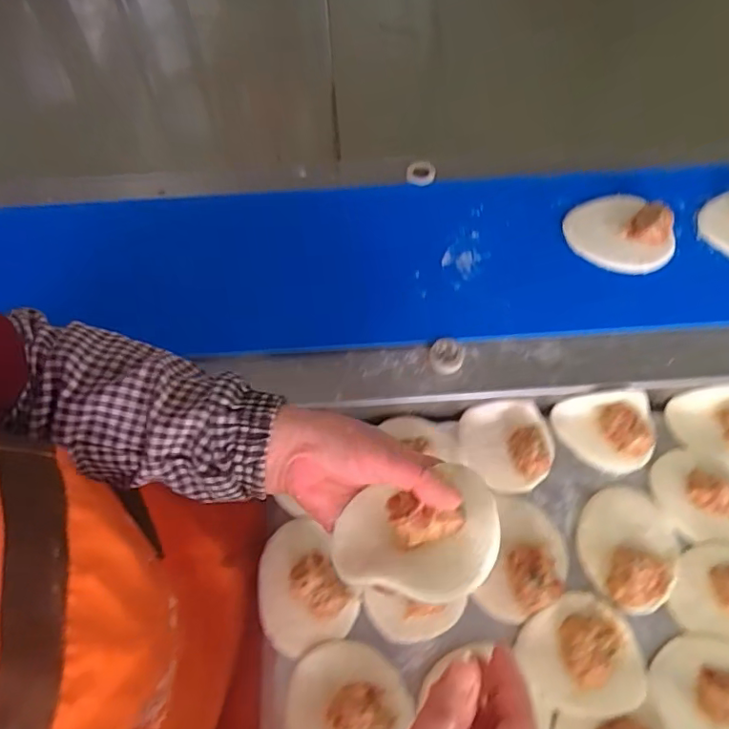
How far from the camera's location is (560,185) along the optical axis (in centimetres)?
59.1

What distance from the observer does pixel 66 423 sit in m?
0.33

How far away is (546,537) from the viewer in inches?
18.38

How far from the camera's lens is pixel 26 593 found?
0.23 m

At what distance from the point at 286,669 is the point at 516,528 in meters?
0.22

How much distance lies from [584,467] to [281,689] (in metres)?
0.32

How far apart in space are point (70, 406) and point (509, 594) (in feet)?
1.17

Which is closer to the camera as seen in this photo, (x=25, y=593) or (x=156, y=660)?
(x=25, y=593)

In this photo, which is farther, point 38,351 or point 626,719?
point 626,719

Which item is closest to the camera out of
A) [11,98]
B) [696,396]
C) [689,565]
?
[689,565]

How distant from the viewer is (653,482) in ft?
1.63

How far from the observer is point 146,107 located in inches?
62.19

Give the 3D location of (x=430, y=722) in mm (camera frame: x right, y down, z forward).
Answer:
(31, 168, 257)

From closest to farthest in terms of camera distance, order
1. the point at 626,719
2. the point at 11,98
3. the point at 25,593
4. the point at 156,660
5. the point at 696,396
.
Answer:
the point at 25,593, the point at 156,660, the point at 626,719, the point at 696,396, the point at 11,98

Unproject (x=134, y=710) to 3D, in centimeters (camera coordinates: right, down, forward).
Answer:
(-11.8, 17.7, 28.1)

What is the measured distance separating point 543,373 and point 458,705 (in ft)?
1.02

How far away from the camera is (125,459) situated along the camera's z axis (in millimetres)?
345

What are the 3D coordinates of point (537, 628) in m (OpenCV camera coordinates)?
(0.136, 0.208, 0.432)

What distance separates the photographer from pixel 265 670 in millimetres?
437

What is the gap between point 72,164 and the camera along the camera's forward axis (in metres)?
1.69

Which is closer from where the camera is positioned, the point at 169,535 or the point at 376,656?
the point at 376,656

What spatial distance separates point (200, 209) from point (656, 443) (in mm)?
518
